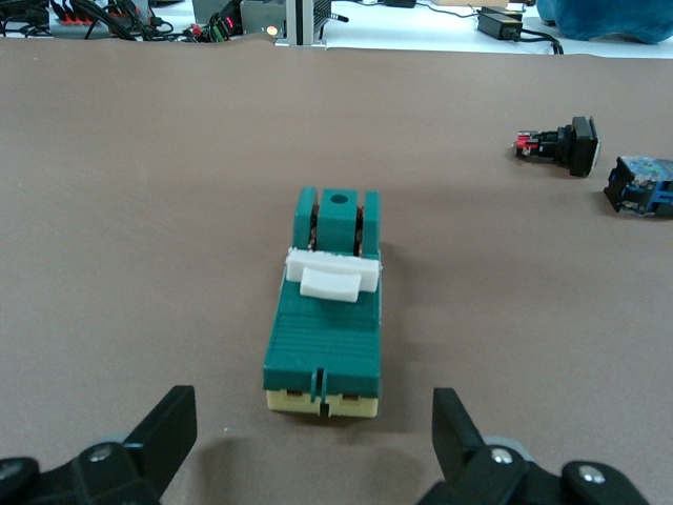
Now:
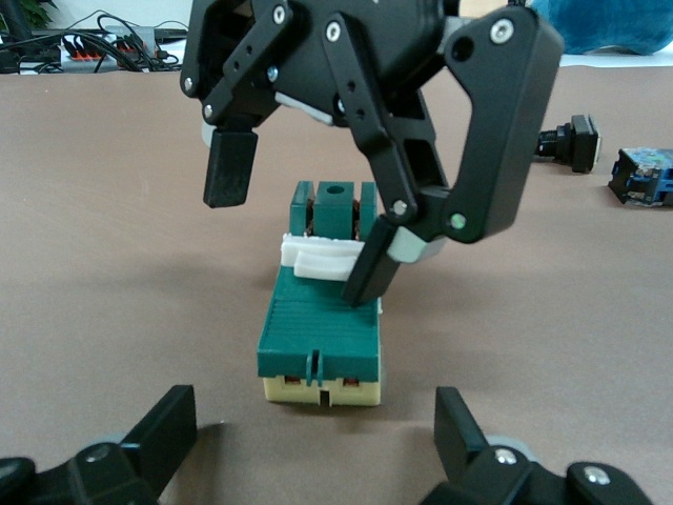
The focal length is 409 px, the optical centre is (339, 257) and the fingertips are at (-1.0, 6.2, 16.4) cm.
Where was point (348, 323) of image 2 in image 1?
[351, 340]
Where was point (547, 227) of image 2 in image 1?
[542, 235]
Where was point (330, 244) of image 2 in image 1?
[335, 261]
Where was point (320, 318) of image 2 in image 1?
[324, 334]
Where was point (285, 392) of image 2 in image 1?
[287, 403]
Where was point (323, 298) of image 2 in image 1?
[326, 313]
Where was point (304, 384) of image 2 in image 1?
[307, 398]
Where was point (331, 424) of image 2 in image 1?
[330, 434]
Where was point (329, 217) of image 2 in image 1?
[333, 228]
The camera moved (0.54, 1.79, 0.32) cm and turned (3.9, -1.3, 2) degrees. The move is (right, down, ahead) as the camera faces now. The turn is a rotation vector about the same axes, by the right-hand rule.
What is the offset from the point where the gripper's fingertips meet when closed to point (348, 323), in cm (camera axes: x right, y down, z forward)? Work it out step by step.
Match in image 1: (351, 340)
Lens distortion: small
Without the rotation = (351, 340) rotated by (-3.9, 1.3, -2) degrees = (364, 369)
Disparity in y = 369 − 323 = 46 px
Pixels from centre = 369 − 257 = 112 px
Depth = (focal length × move down − pixels from centre × move ahead) / disparity = (409 × 1.79 − 112 × 0.32) / 46 = (732.11 − 35.84) / 46 = 696.27 / 46 = 15.1 cm
Right of the camera = (x − centre x) × depth / focal length = (348 − 339) × 15.1 / 409 = 0.3 cm
Down from the camera = (y − centre y) × depth / focal length = (323 − 257) × 15.1 / 409 = 2.4 cm
From the fingertips = (right, down, depth) − fingertips = (0.3, 2.4, 15.1) − (-1.0, 6.2, 16.4) = (1.3, -3.8, -1.3) cm
Between the fingers? no
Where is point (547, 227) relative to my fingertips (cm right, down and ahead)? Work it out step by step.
Match in image 1: (542, 235)
Lens distortion: small
Without the rotation = (542, 235) rotated by (-3.9, 1.3, -2) degrees = (553, 255)
Disparity in y = 255 − 227 = 28 px
Pixels from centre = 255 − 257 = -2 px
Depth = (focal length × move down − pixels from centre × move ahead) / disparity = (409 × 1.79 − (-2) × 0.32) / 28 = (732.11 − (-0.64)) / 28 = 732.75 / 28 = 26.2 cm
Right of the camera = (x − centre x) × depth / focal length = (547 − 339) × 26.2 / 409 = 13.3 cm
Down from the camera = (y − centre y) × depth / focal length = (227 − 257) × 26.2 / 409 = -1.9 cm
From the fingertips = (right, down, depth) − fingertips = (13.3, -1.9, 26.2) − (-1.0, 6.2, 16.4) = (14.3, -8.1, 9.8) cm
Between the fingers? no
